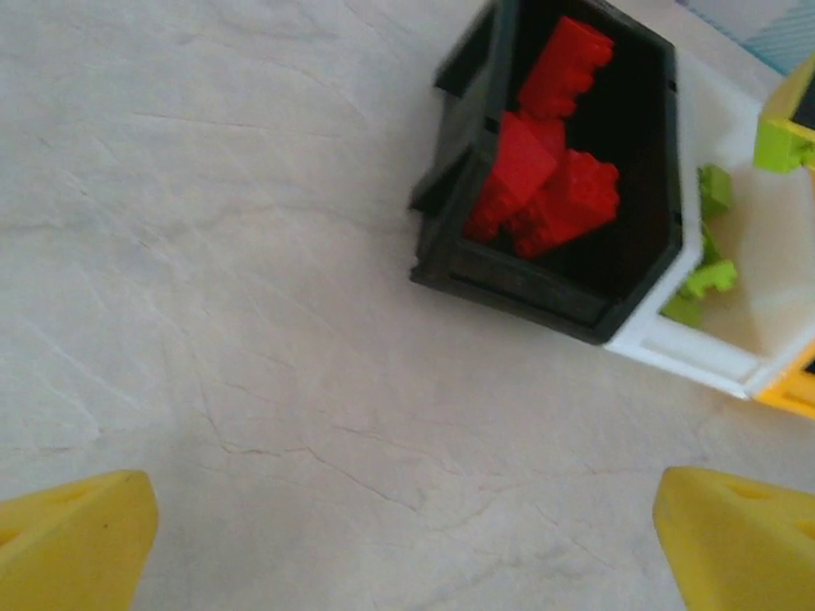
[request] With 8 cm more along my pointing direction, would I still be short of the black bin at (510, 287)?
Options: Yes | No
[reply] Yes
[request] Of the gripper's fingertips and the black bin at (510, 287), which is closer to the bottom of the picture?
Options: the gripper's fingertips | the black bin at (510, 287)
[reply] the gripper's fingertips
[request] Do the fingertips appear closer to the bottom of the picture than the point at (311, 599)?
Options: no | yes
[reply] no
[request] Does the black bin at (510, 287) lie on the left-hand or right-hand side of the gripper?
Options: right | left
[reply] right
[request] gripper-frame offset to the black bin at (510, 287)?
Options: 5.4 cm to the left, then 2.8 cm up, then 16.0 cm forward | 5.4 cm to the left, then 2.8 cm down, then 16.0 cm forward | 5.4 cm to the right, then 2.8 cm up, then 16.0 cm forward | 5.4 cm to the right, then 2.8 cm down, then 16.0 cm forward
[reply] 5.4 cm to the right, then 2.8 cm down, then 16.0 cm forward
